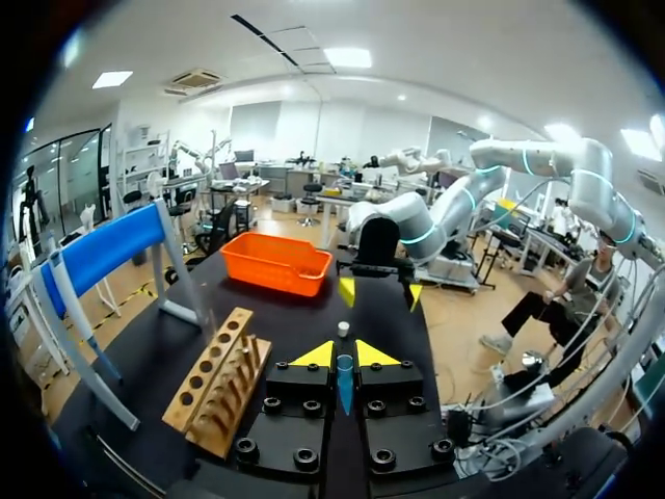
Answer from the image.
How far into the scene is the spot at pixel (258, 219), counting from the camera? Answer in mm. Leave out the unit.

3338

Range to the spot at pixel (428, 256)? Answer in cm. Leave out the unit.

55.7

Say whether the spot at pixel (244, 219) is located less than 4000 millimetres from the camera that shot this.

yep

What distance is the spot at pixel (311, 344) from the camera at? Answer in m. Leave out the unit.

0.418

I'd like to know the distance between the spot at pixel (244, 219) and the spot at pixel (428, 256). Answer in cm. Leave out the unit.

272.8

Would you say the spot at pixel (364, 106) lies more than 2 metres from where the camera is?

yep

